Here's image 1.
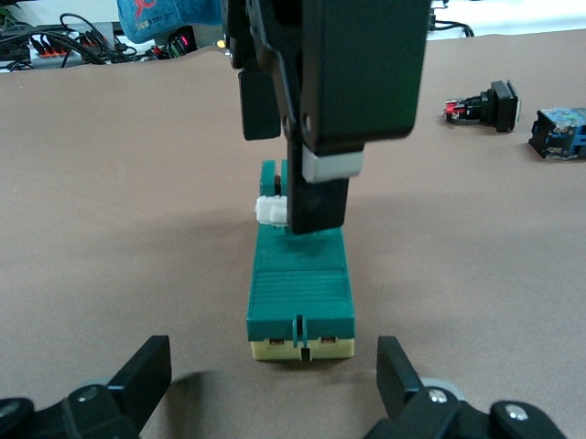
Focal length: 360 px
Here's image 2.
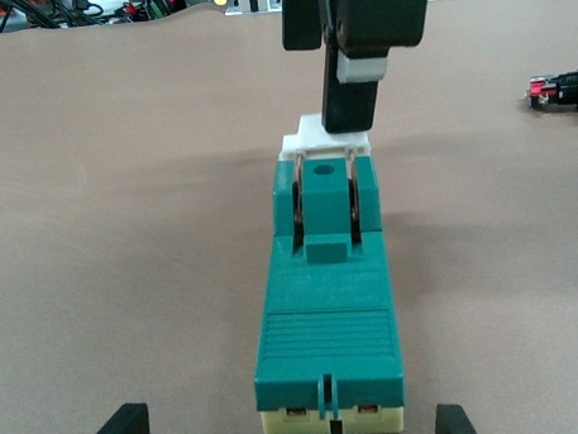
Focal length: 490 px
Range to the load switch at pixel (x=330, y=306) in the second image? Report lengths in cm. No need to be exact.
16 centimetres
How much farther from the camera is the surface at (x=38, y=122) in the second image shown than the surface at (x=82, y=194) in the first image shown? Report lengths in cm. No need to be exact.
13 centimetres
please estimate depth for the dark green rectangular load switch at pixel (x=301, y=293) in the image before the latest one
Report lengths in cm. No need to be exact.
15 centimetres
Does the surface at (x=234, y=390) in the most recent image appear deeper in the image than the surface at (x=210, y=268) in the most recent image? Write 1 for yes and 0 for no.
0
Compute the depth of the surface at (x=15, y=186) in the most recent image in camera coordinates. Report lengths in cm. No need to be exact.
32 centimetres
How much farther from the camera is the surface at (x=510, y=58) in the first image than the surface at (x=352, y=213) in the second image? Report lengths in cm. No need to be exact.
33 centimetres
